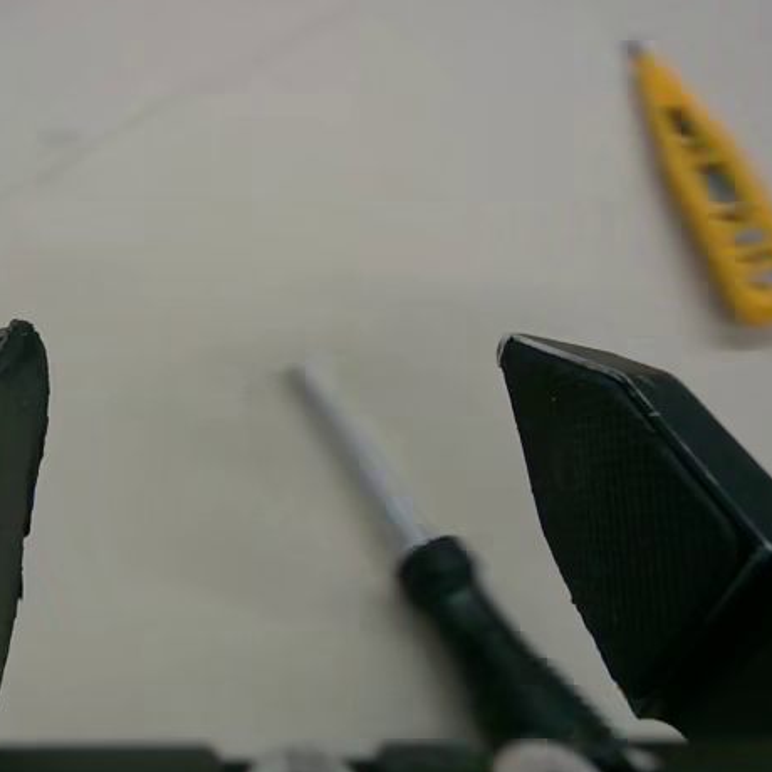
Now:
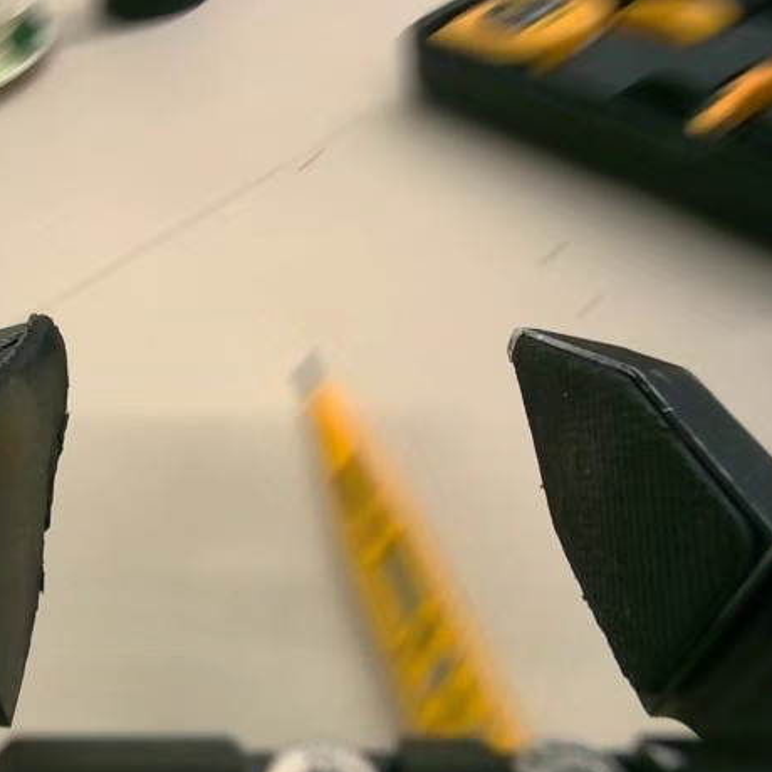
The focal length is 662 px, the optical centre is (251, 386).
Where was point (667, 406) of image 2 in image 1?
on the gripper
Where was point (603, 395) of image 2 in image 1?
on the gripper
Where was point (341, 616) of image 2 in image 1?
[691, 247]
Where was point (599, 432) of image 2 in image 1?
on the gripper
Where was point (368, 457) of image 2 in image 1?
[715, 129]
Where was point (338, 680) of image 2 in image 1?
[691, 288]
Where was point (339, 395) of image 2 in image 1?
[678, 82]
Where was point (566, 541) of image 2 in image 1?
on the gripper
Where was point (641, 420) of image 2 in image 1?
on the gripper
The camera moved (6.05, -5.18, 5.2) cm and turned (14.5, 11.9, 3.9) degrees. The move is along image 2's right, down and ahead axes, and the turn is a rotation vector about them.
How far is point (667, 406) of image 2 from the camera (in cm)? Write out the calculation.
Match in image 1: it moves with the camera, so can't triangulate
Depth by eye ≈ 6.6 cm
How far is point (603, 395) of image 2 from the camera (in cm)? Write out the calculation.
Match in image 1: it moves with the camera, so can't triangulate
Depth by eye ≈ 7.5 cm
